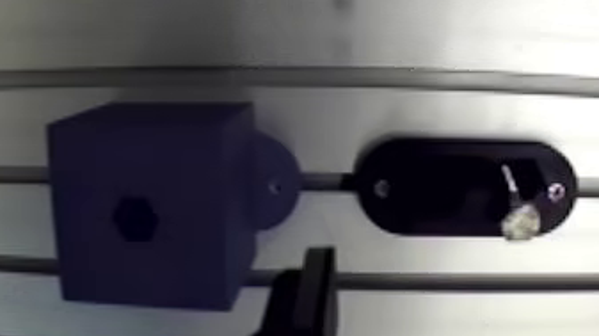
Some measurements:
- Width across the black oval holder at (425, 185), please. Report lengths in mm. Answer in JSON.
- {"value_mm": 45}
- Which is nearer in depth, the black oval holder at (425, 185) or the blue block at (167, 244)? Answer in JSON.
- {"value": "blue block"}
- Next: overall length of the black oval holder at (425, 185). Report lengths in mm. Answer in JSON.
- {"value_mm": 109}
